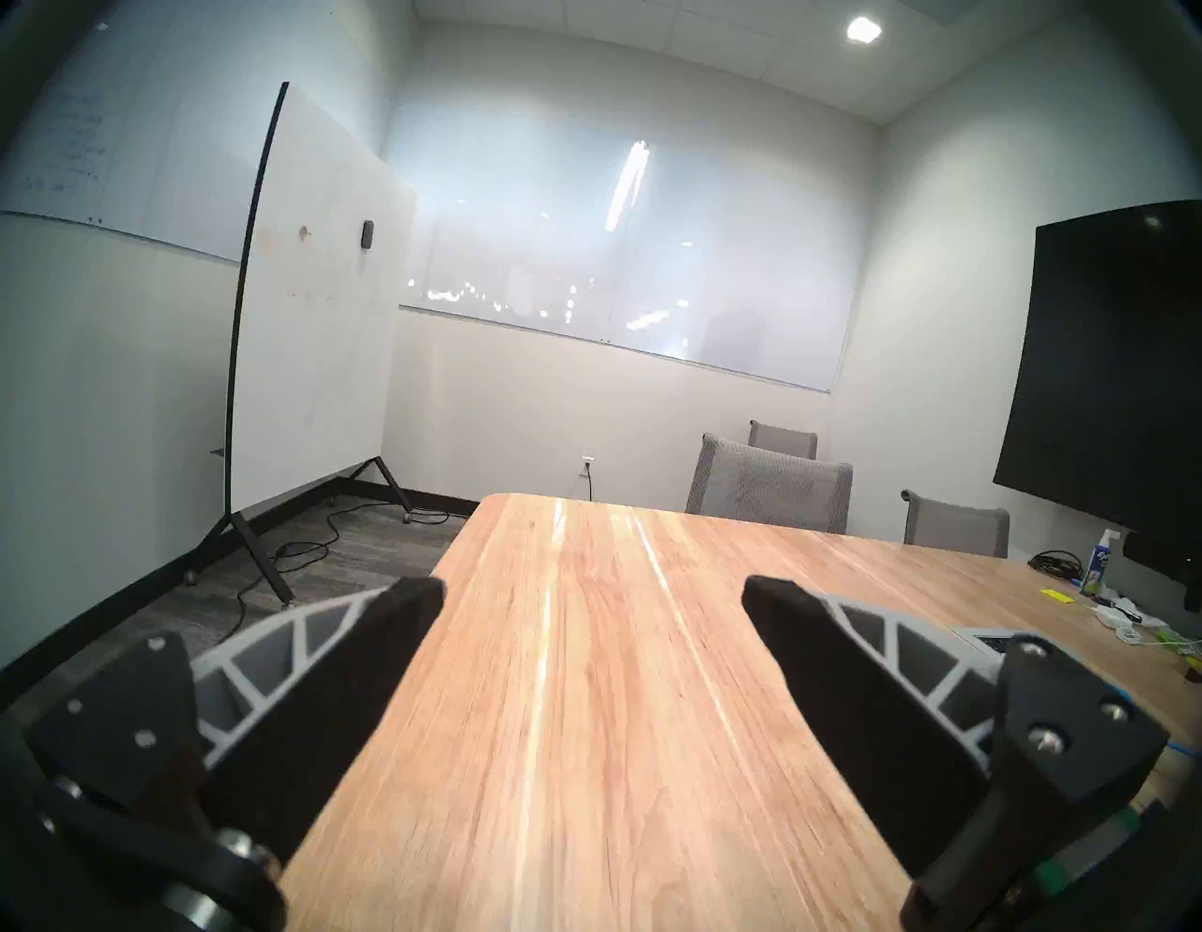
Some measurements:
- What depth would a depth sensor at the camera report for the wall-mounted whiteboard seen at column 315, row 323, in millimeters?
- Close to 1777mm.
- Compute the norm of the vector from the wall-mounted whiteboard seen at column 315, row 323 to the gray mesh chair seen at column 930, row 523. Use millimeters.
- Somewhere around 2342mm.
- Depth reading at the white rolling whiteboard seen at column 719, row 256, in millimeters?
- It's roughly 2736mm from the lens.
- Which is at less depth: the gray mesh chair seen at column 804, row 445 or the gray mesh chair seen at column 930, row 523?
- Should be the gray mesh chair seen at column 930, row 523.
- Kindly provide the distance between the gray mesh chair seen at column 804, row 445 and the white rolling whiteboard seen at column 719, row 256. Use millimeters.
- Best guess: 1292mm.
